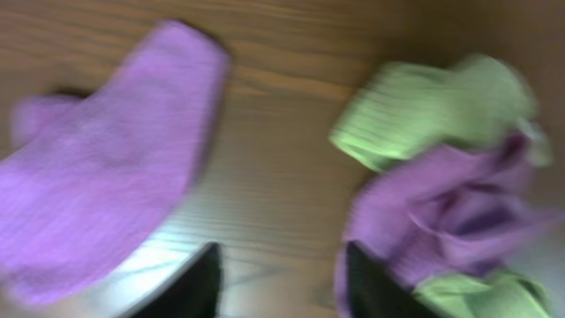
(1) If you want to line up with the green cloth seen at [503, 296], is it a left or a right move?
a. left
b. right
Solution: b.
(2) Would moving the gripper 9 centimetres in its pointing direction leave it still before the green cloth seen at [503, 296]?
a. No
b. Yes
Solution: b.
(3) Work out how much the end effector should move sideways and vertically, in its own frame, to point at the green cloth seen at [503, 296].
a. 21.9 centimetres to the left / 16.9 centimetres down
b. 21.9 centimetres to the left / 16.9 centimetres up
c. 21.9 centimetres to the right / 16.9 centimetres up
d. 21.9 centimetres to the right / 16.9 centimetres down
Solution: d.
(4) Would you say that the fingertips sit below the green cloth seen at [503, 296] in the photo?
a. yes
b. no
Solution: b.
